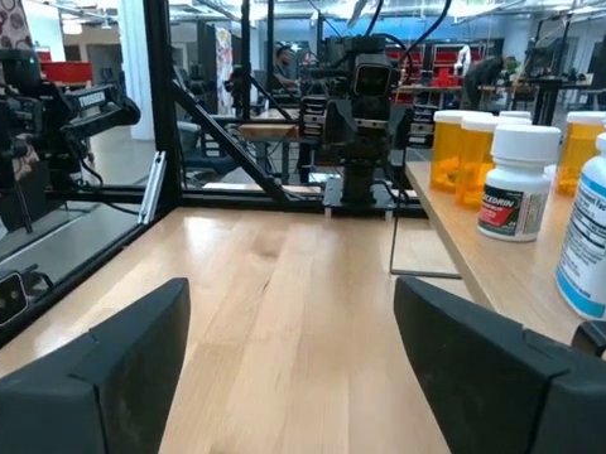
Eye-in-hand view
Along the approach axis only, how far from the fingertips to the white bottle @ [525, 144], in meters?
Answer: Roughly 0.139 m ahead of the tips.
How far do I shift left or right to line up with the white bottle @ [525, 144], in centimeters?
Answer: I'd say 13.7 cm right.
